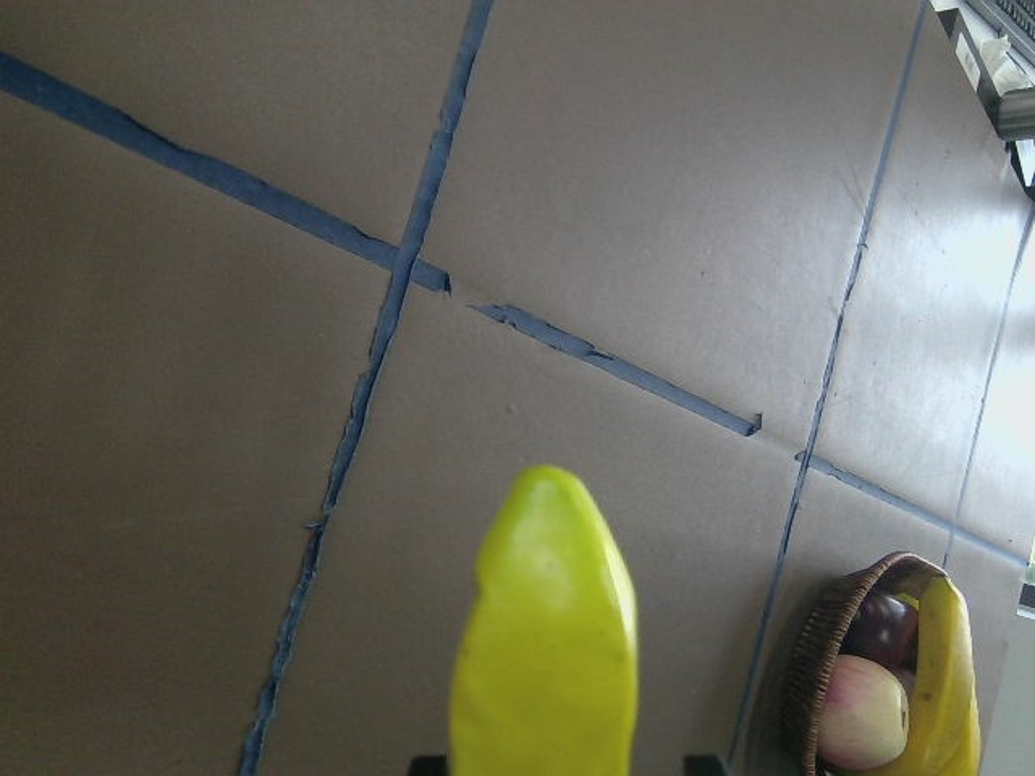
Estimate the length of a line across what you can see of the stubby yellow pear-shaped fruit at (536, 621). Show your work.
Actual span ≈ 3.0 cm
Edges: (469, 621), (634, 621)
Apparent span = 634 − 469 = 165 px
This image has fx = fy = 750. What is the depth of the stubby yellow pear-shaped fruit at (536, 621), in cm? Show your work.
Distance from the camera = focal length × actual span / apparent span = 750 × 3.0 / 165 = 13.6 cm
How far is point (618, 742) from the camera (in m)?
0.13
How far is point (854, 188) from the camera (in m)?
0.57
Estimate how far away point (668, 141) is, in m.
0.41
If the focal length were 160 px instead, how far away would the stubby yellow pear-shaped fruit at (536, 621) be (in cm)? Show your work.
Distance from the camera = focal length × actual span / apparent span = 160 × 3.0 / 165 = 2.9 cm
